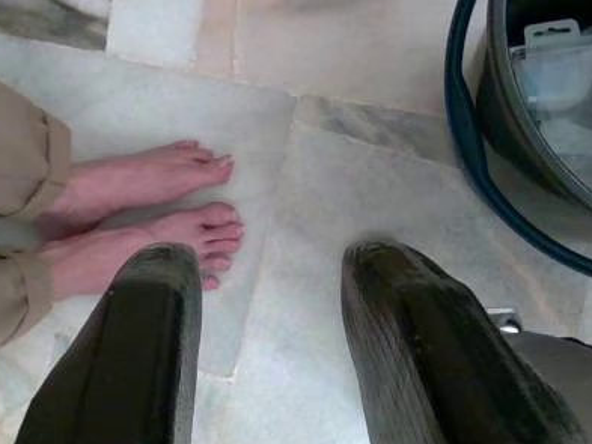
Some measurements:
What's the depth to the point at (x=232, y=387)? approx. 64.5 cm
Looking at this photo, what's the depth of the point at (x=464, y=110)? approx. 47.2 cm
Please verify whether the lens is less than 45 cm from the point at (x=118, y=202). nope
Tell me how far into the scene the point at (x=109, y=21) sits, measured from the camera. approx. 69.4 cm
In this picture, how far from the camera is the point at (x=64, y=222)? approx. 60.5 cm
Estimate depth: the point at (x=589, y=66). approx. 62.7 cm
